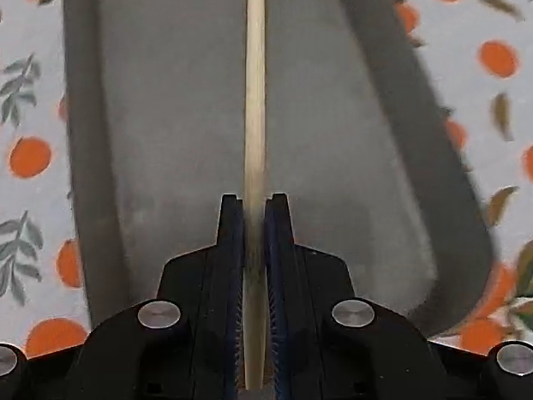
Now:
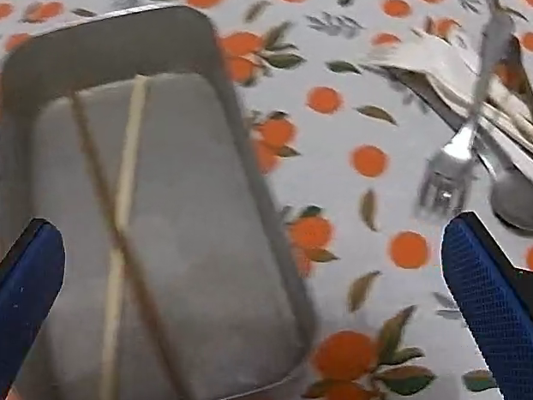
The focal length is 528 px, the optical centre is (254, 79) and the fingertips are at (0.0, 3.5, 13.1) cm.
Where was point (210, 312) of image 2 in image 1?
[332, 229]
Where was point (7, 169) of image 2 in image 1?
[72, 51]
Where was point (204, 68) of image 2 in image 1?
out of view
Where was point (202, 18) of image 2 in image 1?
out of view
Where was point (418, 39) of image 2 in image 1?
out of view
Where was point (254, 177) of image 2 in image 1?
[385, 66]
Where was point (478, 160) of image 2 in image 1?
out of view
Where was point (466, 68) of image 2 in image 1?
out of view
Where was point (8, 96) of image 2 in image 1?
out of view
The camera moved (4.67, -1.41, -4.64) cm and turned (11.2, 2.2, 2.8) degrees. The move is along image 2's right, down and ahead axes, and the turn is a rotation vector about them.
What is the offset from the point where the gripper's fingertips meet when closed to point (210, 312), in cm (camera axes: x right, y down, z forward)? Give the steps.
In image 1: (332, 229)
Lens distortion: significant, but it mostly cancels in the depth
Corrected for the turn = (332, 229) rotated by (-11.2, -2.2, -2.8) degrees = (327, 344)
Parallax in x = 327 − 210 = 117 px
Pixels from centre = 327 − 254 = 73 px
Depth = (focal length × move right − pixels from centre × move ahead) / parallax = (528 × 4.67 − 73 × (-4.64)) / 117 = (2465.76 − (-338.72)) / 117 = 2804.48 / 117 = 24.0 cm
Right of the camera ≈ -2.2 cm
Down from the camera ≈ 11.4 cm
Offset = (right, down, depth) − fingertips = (-2.2, 11.4, 24.0) − (0.0, 3.5, 13.1) = (-2.2, 7.9, 10.9) cm
Would closing now pinch that exact spot? no
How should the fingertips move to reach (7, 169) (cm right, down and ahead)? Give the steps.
In image 1: (72, 51)
Lens distortion: too large to triangulate
Depth by eye ≈ 23.7 cm
Right of the camera ≈ -12.2 cm
Down from the camera ≈ 4.4 cm
Offset = (right, down, depth) − fingertips = (-12.2, 4.4, 23.7) − (0.0, 3.5, 13.1) = (-12.2, 0.9, 10.6) cm
Would closing now pinch that exact spot? no
